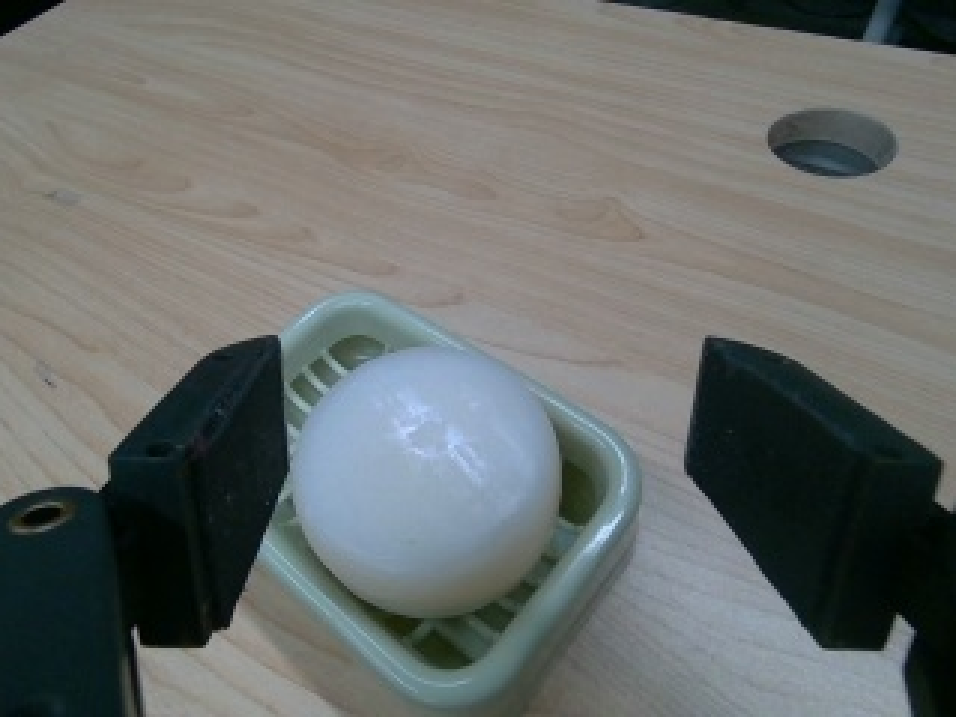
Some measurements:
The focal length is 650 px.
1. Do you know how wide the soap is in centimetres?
~6.3 cm.
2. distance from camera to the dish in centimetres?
~16.2 cm.
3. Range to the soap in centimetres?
~14.7 cm.
